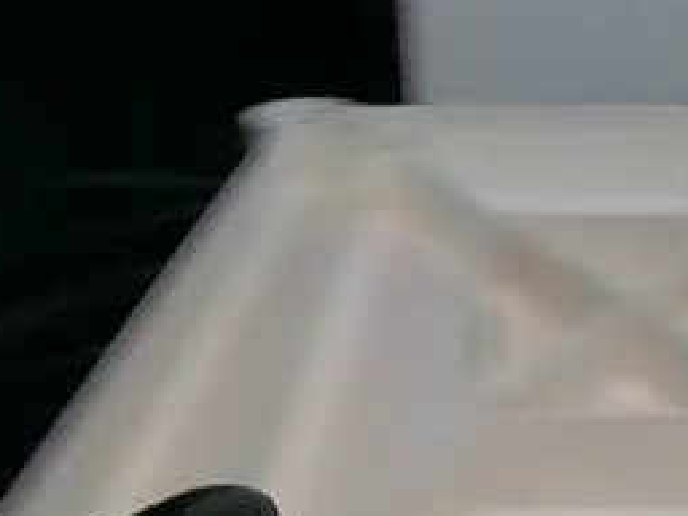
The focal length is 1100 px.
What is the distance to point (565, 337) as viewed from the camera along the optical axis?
387mm

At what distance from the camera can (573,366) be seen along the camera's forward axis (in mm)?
369

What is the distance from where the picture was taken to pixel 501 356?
0.38m

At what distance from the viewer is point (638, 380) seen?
1.169 ft

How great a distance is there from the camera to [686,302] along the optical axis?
39.4cm

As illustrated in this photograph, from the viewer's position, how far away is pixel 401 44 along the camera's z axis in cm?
79.4

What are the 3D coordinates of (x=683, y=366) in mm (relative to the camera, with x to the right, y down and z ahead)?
(116, 37, 362)

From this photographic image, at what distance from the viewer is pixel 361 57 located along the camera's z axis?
802 mm

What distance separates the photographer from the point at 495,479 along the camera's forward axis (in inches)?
11.89

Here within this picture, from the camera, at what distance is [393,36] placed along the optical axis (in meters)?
0.79
